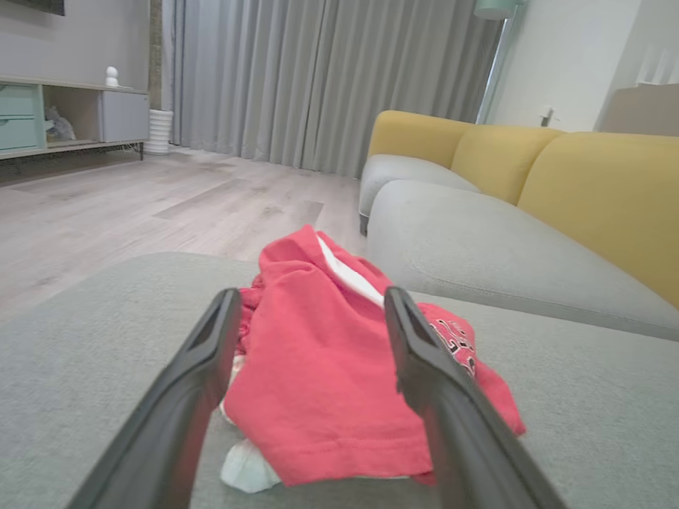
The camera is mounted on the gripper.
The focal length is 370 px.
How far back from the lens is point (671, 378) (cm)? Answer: Around 37.3 centimeters.
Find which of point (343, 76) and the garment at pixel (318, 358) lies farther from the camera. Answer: Point (343, 76).
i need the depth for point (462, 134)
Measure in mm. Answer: Around 2680 millimeters.
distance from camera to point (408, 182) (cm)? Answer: Around 154.6 centimeters.
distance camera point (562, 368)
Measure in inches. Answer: Around 13.8 inches.
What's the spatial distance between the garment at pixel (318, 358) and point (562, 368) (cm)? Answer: Around 27.1 centimeters.
